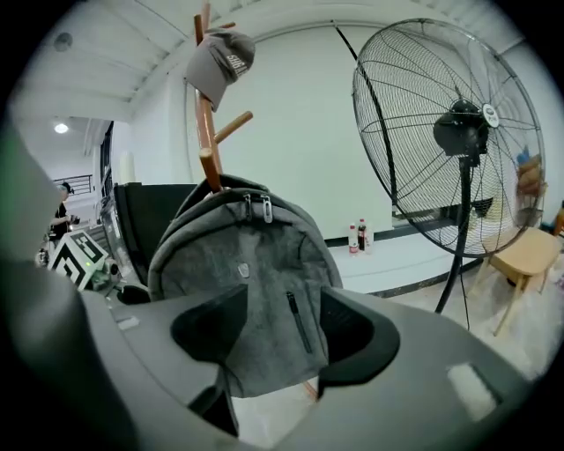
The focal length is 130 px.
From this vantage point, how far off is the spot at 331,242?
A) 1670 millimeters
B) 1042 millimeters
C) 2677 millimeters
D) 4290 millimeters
B)
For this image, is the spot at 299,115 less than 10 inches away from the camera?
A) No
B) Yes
A)
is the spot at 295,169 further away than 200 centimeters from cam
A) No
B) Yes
A)
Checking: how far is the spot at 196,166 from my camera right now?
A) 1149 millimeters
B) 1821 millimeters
A)
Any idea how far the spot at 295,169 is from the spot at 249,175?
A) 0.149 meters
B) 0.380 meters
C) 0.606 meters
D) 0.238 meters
B)
